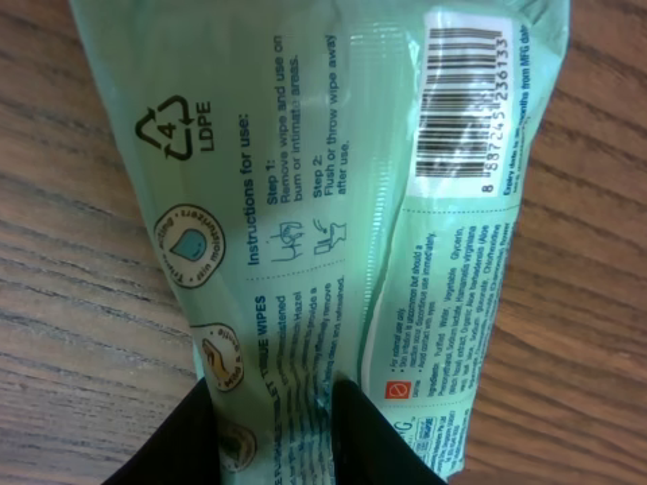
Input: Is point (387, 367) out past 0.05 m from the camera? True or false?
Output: True.
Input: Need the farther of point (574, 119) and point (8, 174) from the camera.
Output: Point (574, 119).
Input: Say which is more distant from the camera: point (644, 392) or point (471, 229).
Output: Point (644, 392).
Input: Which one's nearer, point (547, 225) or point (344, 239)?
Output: Point (344, 239).
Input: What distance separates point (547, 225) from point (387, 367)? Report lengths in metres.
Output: ~0.055 m.
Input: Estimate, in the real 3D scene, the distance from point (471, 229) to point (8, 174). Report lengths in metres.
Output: ~0.091 m.
